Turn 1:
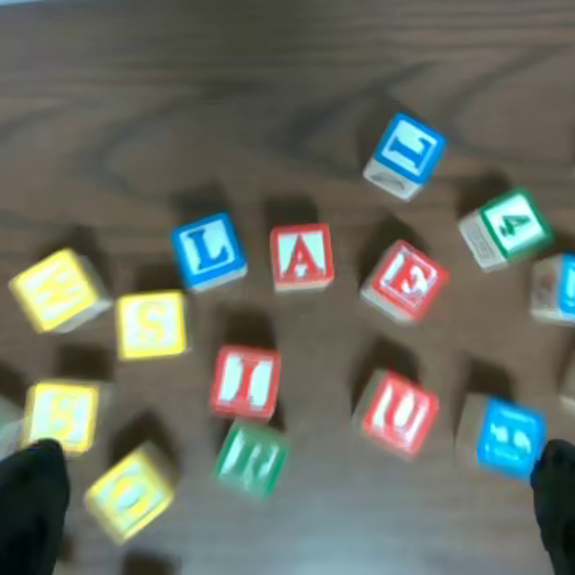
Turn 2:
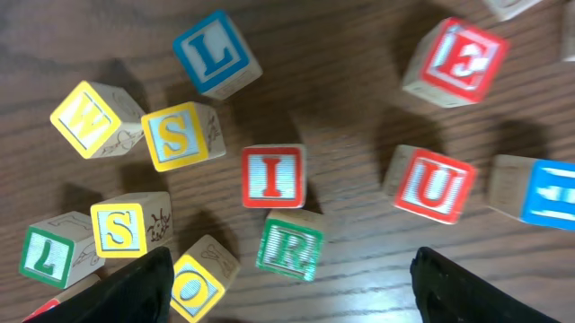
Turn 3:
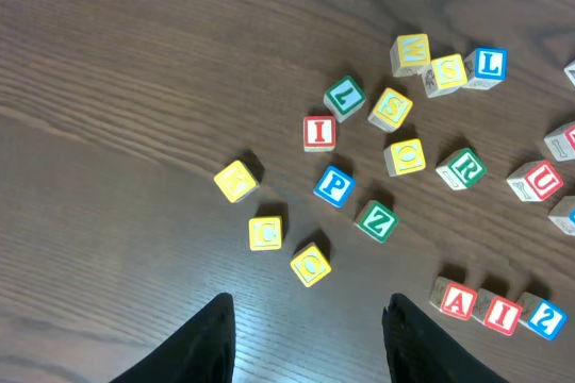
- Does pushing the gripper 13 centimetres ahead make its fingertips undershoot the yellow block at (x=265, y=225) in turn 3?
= yes
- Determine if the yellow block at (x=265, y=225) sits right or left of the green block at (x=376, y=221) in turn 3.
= left
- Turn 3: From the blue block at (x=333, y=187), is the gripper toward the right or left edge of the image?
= left
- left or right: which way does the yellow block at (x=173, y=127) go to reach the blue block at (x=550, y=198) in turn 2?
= right
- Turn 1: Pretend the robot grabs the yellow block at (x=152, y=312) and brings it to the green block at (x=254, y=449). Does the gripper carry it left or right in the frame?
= right
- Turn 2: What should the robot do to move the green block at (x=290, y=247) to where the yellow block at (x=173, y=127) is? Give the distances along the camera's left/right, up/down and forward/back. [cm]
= 5.9 left / 6.1 up / 0.1 back
